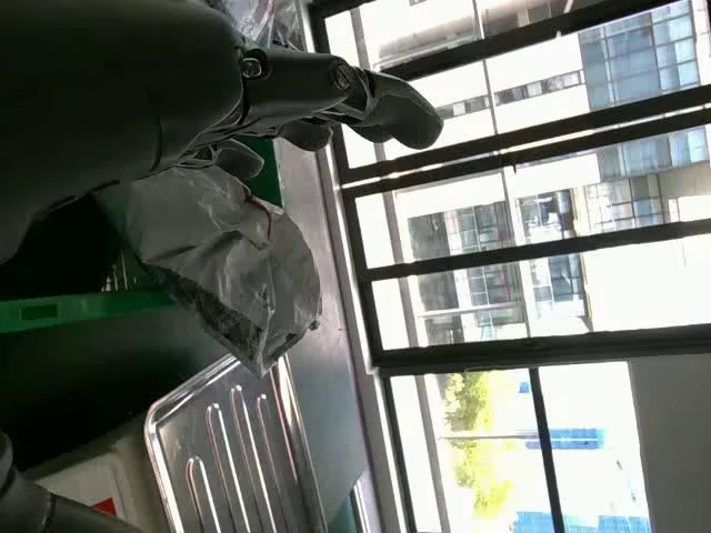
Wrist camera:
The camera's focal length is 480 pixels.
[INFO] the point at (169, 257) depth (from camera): 33.9 cm
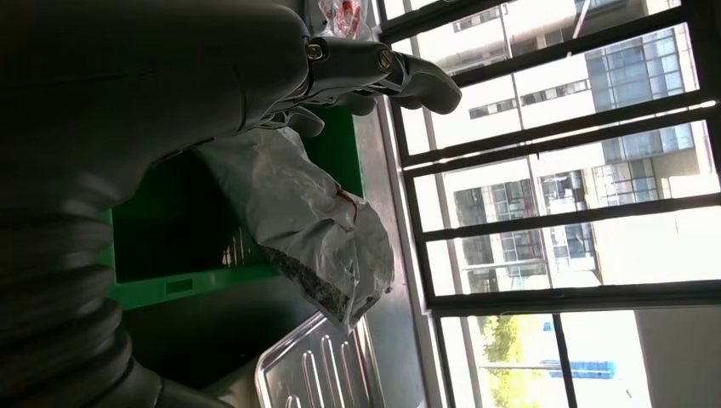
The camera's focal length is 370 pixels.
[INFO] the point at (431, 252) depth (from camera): 318.5 cm
